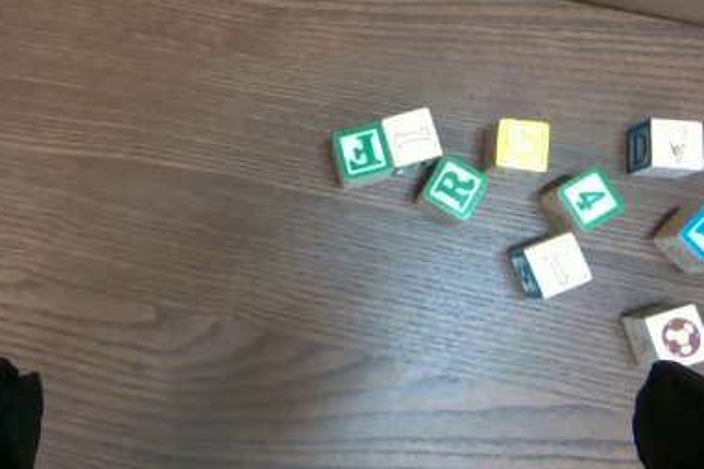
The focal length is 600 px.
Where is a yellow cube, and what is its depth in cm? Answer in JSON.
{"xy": [521, 146], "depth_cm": 35.5}
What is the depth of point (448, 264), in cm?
37.3
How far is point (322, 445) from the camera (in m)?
0.354
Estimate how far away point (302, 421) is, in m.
0.356
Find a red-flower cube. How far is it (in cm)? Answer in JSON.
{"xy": [679, 336], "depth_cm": 33.4}
